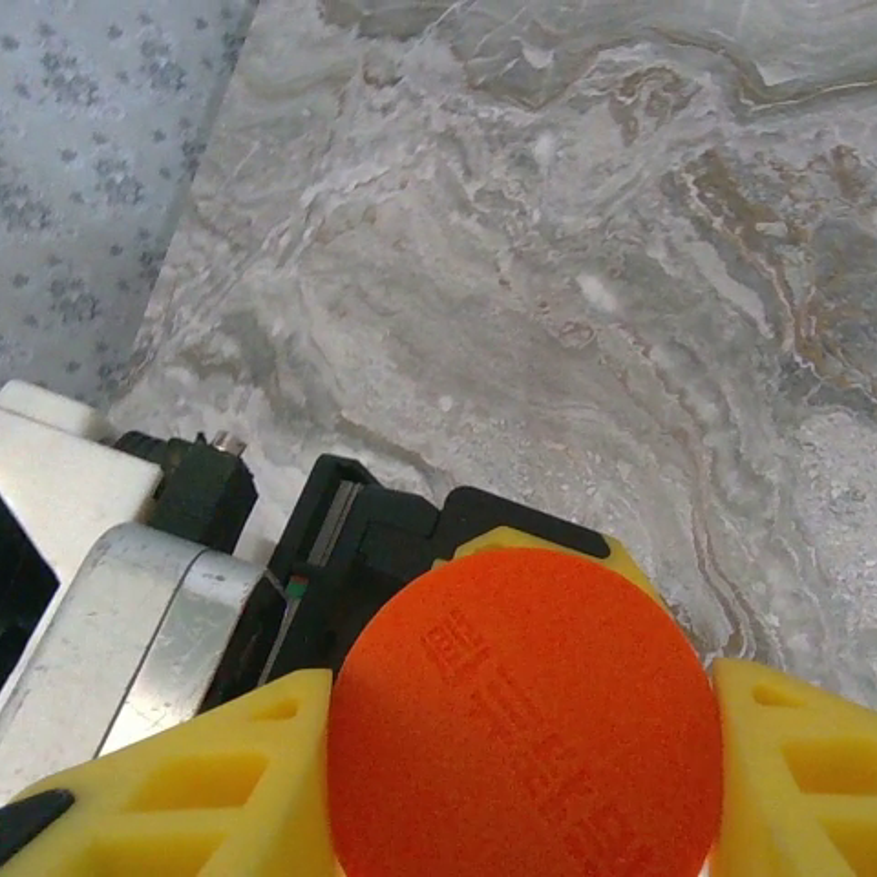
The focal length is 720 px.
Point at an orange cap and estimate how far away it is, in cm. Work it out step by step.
Position in the image: (527, 711)
Opposite edges: (329, 713), (717, 713)
Span in the image = 717 − 329 = 388 px
Physical span ≈ 4.4 cm
Depth = focal length × physical span ÷ span in the image = 720 × 4.4 ÷ 388 = 8.2 cm
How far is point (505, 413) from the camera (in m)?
0.419
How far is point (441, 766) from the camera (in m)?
0.075
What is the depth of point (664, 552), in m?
0.354
